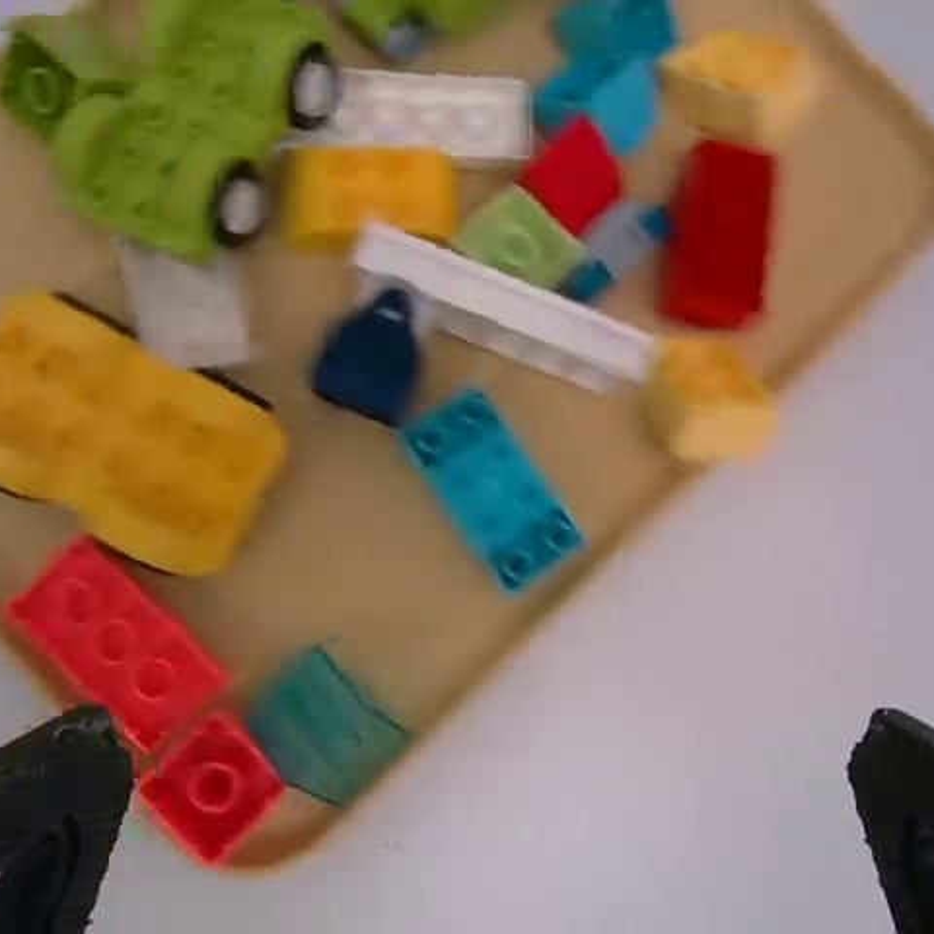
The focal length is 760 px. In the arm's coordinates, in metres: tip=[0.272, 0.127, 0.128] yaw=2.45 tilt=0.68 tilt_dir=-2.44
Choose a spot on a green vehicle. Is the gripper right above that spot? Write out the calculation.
Green vehicle: at (197, 148)
Spot straight below the gripper: (417, 680)
Offset right in the image ≈ -0.072 m
Offset up in the image ≈ 0.160 m
Image right, in the arm's axes = (cos(yaw), sin(yaw)) = (cos(2.45), sin(2.45)) = (-0.770, 0.638)
Image up, in the arm's axes = (-sin(yaw), cos(yaw)) = (-0.638, -0.770)
Move = offset right × image right + offset up × image up = -0.072 × (-0.770, 0.638) + 0.160 × (-0.638, -0.770) = (-0.047, -0.169) m
Goal = tip + move = (0.272, 0.127) + (-0.047, -0.169) = (0.225, -0.042) m
Length of the move = √((-0.047)² + (-0.169)²) = 0.175 m
Lined up (within 0.02 m)? 0.175 ≥ 0.02, so no
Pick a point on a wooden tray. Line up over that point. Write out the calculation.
Wooden tray: at (409, 606)
Spot straight below the gripper: (417, 680)
Offset right in the image ≈ -0.003 m
Offset up in the image ≈ 0.024 m
Image right, in the arm's axes = (cos(yaw), sin(yaw)) = (cos(2.45), sin(2.45)) = (-0.770, 0.638)
Image up, in the arm's axes = (-sin(yaw), cos(yaw)) = (-0.638, -0.770)
Move = offset right × image right + offset up × image up = -0.003 × (-0.770, 0.638) + 0.024 × (-0.638, -0.770) = (-0.013, -0.020) m
Goal = tip + move = (0.272, 0.127) + (-0.013, -0.020) = (0.259, 0.107) m
Length of the move = √((-0.013)² + (-0.020)²) = 0.024 m
Lined up before moving (within 0.02 m)? 0.024 ≥ 0.02, so no
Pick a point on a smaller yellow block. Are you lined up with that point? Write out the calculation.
Smaller yellow block: at (364, 193)
Spot straight below the gripper: (417, 680)
Offset right in the image ≈ -0.021 m
Offset up in the image ≈ 0.159 m
Image right, in the arm's axes = (cos(yaw), sin(yaw)) = (cos(2.45), sin(2.45)) = (-0.770, 0.638)
Image up, in the arm's axes = (-sin(yaw), cos(yaw)) = (-0.638, -0.770)
Move = offset right × image right + offset up × image up = -0.021 × (-0.770, 0.638) + 0.159 × (-0.638, -0.770) = (-0.085, -0.136) m
Goal = tip + move = (0.272, 0.127) + (-0.085, -0.136) = (0.187, -0.009) m
Length of the move = √((-0.085)² + (-0.136)²) = 0.160 m
Lined up (within 0.02 m)? 0.160 ≥ 0.02, so no
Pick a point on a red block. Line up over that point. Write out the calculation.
Red block: at (115, 643)
Spot straight below the gripper: (417, 680)
Offset right in the image ≈ -0.092 m
Offset up in the image ≈ 0.012 m
Image right, in the arm's axes = (cos(yaw), sin(yaw)) = (cos(2.45), sin(2.45)) = (-0.770, 0.638)
Image up, in the arm's axes = (-sin(yaw), cos(yaw)) = (-0.638, -0.770)
Move = offset right × image right + offset up × image up = -0.092 × (-0.770, 0.638) + 0.012 × (-0.638, -0.770) = (0.063, -0.068) m
Goal = tip + move = (0.272, 0.127) + (0.063, -0.068) = (0.335, 0.059) m
Length of the move = √(0.063² + (-0.068)²) = 0.093 m
Lined up before moving (within 0.02 m)? 0.093 ≥ 0.02, so no
